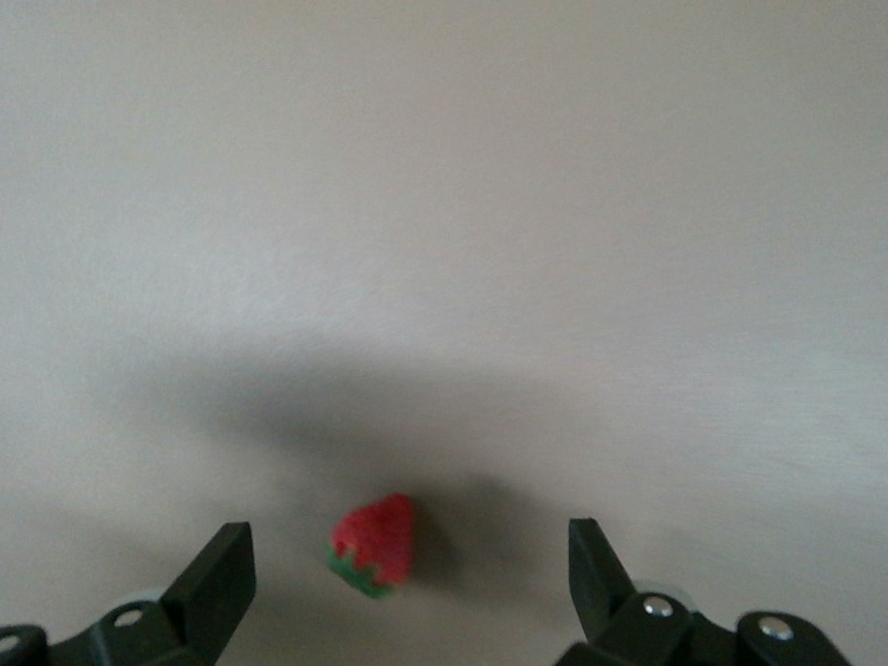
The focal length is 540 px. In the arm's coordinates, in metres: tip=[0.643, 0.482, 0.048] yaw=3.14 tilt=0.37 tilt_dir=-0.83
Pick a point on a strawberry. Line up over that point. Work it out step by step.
Strawberry: pixel (371, 541)
Spot straight below the gripper: (447, 508)
Error right in the image: about -0.023 m
Error up in the image: about -0.009 m
Image right, in the arm's axes = (cos(yaw), sin(yaw)) = (cos(3.14), sin(3.14)) = (-1.000, 0.002)
Image up, in the arm's axes = (-sin(yaw), cos(yaw)) = (-0.002, -1.000)
Move = error right * image right + error up * image up = -0.023 * (-1.000, 0.002) + (-0.009) * (-0.002, -1.000) = (0.023, 0.009) m
Goal = tip + move = (0.643, 0.482) + (0.023, 0.009) = (0.666, 0.491) m
Length of the move = sqrt(0.023^2 + 0.009^2) = 0.025 m
Lined up before the move (within 0.02 m)? 0.025 >= 0.02, so no
